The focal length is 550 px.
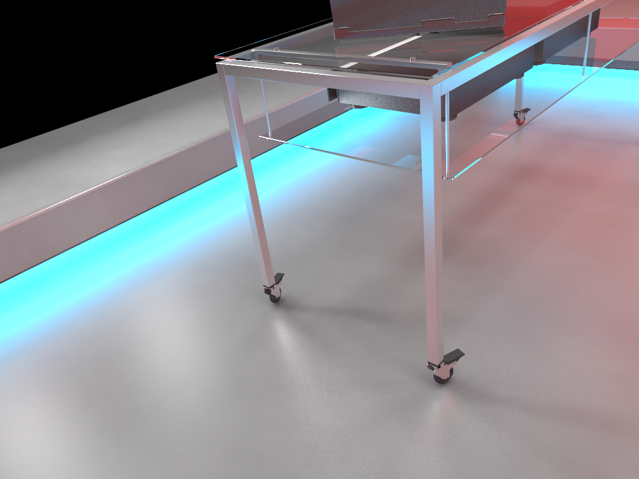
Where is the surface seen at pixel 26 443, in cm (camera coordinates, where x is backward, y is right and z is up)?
(-123, -65, -45)

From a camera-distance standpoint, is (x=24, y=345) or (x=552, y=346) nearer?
(x=552, y=346)

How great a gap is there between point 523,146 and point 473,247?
808 mm

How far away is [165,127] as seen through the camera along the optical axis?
2.27 meters

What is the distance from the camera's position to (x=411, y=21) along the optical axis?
3.62 feet

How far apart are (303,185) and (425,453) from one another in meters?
1.33

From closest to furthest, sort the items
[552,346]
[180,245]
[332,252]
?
[552,346]
[332,252]
[180,245]

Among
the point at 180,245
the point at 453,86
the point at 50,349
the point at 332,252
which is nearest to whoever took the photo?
the point at 453,86

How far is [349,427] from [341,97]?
31.9 inches

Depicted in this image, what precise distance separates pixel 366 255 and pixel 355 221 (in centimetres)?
23

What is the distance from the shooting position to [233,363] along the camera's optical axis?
1.37 m

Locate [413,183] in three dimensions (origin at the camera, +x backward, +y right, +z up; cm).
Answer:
(-211, 36, 21)

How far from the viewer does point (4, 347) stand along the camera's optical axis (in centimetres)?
154

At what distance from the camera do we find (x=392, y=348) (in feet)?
4.42

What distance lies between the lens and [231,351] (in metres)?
1.41

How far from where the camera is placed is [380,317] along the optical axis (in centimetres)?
145

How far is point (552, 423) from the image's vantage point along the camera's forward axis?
111 centimetres

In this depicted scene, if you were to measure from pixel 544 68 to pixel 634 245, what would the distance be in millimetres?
570

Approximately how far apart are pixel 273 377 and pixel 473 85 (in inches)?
32.7

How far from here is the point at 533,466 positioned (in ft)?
3.38

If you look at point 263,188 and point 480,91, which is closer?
point 480,91

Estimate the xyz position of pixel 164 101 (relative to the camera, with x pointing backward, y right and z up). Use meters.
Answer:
(-2.61, -0.73, 0.65)

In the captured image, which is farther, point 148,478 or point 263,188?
point 263,188
